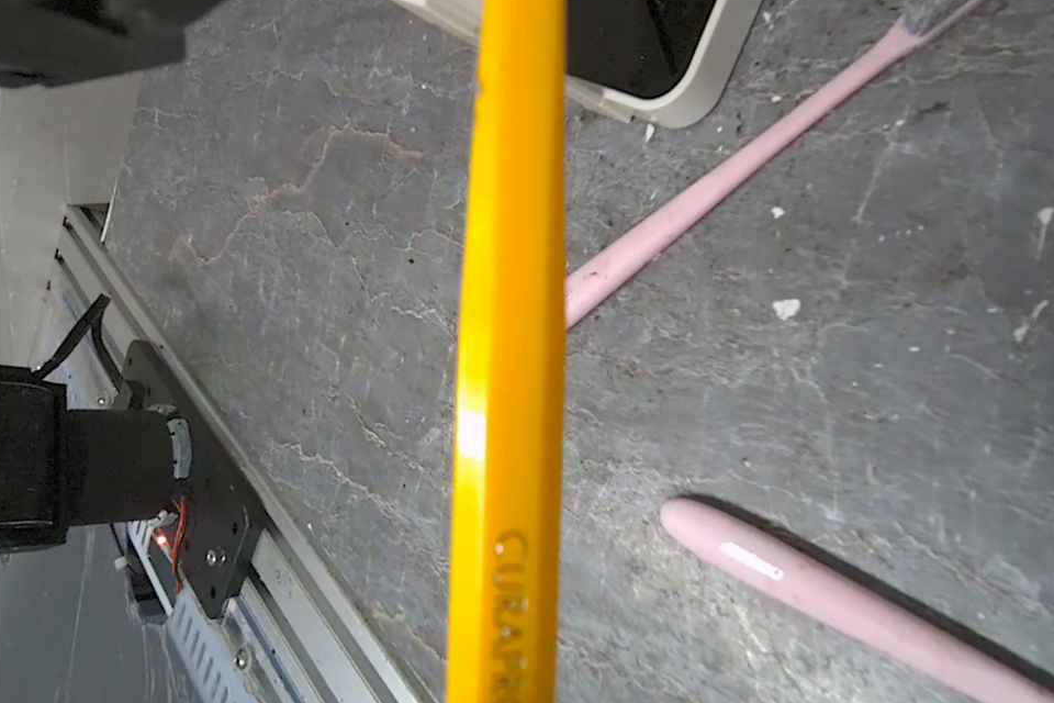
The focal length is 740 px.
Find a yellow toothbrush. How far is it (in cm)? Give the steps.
Position in the image: (513, 337)
Edge pixels: (458, 353), (563, 356)
Size in pixels = sqrt((563 - 458)^2 + (356 - 353)^2) = 105 px
Physical size ≈ 1.0 cm
Depth = focal length * physical size / size in pixels = 740 * 1.0 / 105 = 7.0 cm
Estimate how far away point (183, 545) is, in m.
0.438
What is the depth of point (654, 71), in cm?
23.8
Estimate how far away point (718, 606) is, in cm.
22.6
